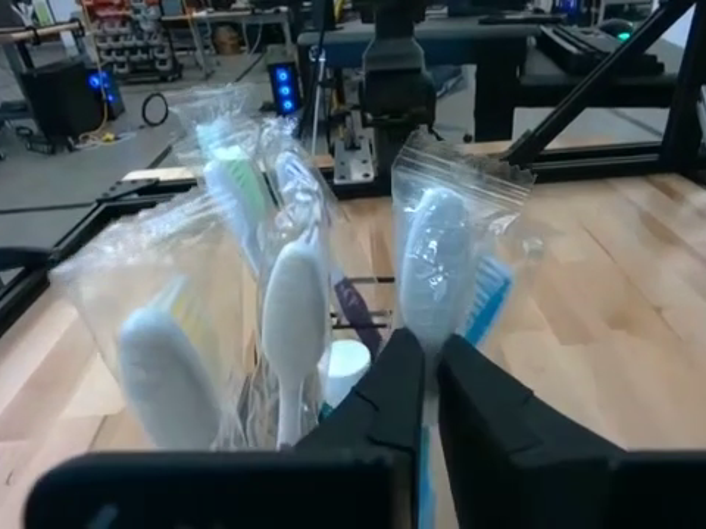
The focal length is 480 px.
Operator: does the spot at pixel (209,415) sit further than 80 mm away from the lens
Options: No | Yes
Robot: Yes
Operator: please estimate depth for the spot at pixel (97,376)
Options: 371 mm | 190 mm
Robot: 371 mm
Operator: Next, the distance between the spot at pixel (209,415) and the spot at pixel (671,162).
Options: 307 mm | 664 mm
Robot: 664 mm
Operator: What's farther from the viewpoint: the spot at pixel (584,181) or the spot at pixel (21,465)?
Options: the spot at pixel (584,181) | the spot at pixel (21,465)
Robot: the spot at pixel (584,181)
Operator: From this vantage point, how far off is the spot at pixel (571,388)?
Options: 320 mm | 762 mm | 494 mm
Robot: 320 mm
Operator: Say which is nearer to the lens: the spot at pixel (55,400) or the spot at pixel (671,162).
Options: the spot at pixel (671,162) | the spot at pixel (55,400)
Robot: the spot at pixel (55,400)
Operator: Can you estimate how far the spot at pixel (571,388) is from the spot at pixel (21,465)?
Options: 361 mm | 1599 mm | 171 mm | 760 mm
Robot: 361 mm
